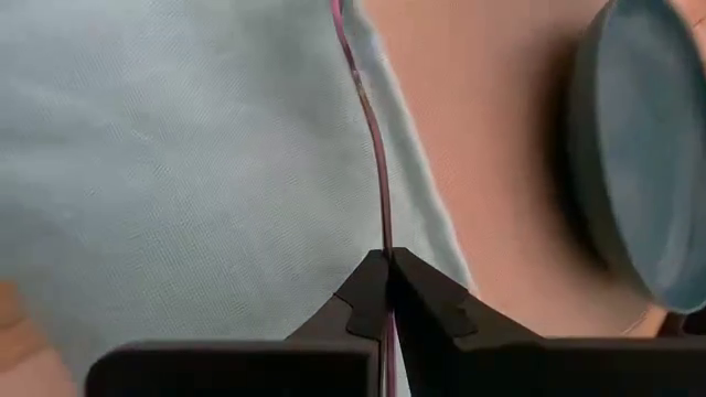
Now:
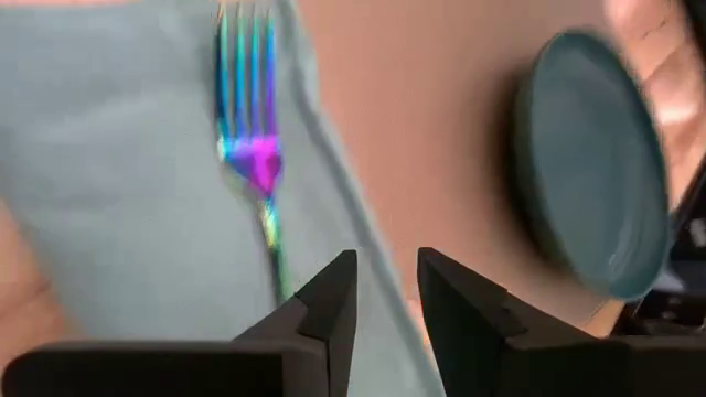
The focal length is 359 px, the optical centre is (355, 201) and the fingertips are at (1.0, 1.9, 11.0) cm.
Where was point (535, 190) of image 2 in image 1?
[601, 172]
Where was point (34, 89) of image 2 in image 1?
out of view
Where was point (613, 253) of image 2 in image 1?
[664, 256]
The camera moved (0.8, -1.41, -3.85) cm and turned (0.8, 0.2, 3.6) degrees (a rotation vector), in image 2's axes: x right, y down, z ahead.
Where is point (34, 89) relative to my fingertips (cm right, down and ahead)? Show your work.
In image 1: out of view, so can't triangulate
Estimated depth ≈ 11.7 cm
Right of the camera = (x − centre x) × depth ÷ focal length = (34 − 355) × 11.7 ÷ 359 = -10.5 cm
Down from the camera = (y − centre y) × depth ÷ focal length = (89 − 201) × 11.7 ÷ 359 = -3.7 cm
From the fingertips = (right, down, depth) − fingertips = (-10.5, -3.7, 11.7) − (1.0, 1.9, 11.0) = (-11.5, -5.6, 0.7) cm
Between the fingers? no
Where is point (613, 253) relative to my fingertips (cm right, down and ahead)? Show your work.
In image 1: (664, 256)
Lens distortion: small
Without the rotation = (664, 256) rotated by (-0.8, -0.2, -3.6) degrees = (665, 241)
Disparity in x = 665 − 613 = 52 px
Pixels from centre = 665 − 355 = 310 px
Depth = (focal length × move right − pixels from centre × move ahead) ÷ disparity = (359 × 0.8 − 310 × (-3.85)) ÷ 52 = (287.2 − (-1193.5)) ÷ 52 = 1480.7 ÷ 52 = 28.5 cm
Right of the camera ≈ 20.8 cm
Down from the camera ≈ 4.1 cm
From the fingertips = (right, down, depth) − fingertips = (20.8, 4.1, 28.5) − (1.0, 1.9, 11.0) = (19.8, 2.2, 17.5) cm
Between the fingers? no
